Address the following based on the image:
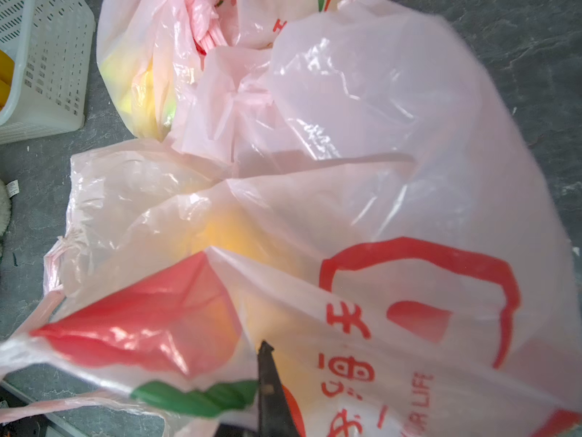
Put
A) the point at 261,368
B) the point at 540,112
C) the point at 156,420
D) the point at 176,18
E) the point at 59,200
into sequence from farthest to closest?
the point at 59,200
the point at 156,420
the point at 540,112
the point at 176,18
the point at 261,368

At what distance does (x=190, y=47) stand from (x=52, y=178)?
0.398m

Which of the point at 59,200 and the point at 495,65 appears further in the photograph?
the point at 59,200

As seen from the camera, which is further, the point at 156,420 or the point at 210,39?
the point at 156,420

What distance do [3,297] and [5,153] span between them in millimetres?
256

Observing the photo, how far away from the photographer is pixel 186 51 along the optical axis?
0.516 ft

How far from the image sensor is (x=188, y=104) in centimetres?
16.8

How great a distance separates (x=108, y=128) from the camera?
342 mm

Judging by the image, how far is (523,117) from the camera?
0.225 metres

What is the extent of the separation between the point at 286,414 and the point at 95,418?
0.410m

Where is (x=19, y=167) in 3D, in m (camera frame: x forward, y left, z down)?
(0.392, 0.505, -0.089)

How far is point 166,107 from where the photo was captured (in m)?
0.188

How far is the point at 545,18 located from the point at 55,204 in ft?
2.034

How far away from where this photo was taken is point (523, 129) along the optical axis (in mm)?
225

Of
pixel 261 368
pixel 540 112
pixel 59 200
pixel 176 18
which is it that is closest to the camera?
pixel 261 368

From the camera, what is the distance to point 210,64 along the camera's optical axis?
6.09 inches

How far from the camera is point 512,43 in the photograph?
0.762 ft

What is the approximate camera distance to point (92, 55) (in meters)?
0.364

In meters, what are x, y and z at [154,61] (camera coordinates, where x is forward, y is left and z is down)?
(0.168, 0.100, -0.108)

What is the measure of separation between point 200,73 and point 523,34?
268 mm

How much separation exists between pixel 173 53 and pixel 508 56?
0.273 meters

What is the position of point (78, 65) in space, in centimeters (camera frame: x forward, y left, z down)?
(33.9, 33.0, -22.2)
